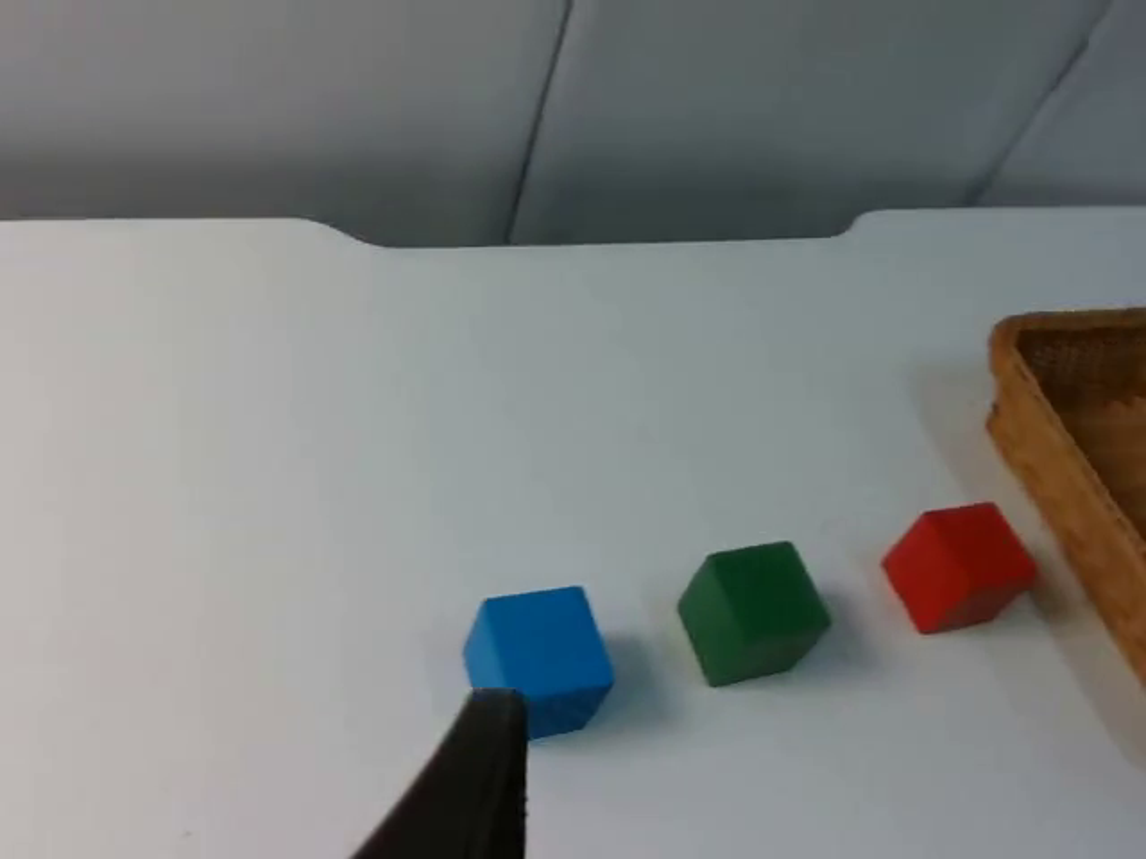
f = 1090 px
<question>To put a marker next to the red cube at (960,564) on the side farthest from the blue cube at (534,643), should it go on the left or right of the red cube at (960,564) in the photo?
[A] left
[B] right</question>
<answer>B</answer>
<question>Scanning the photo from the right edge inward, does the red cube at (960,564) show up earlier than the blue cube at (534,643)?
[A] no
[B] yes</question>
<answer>B</answer>
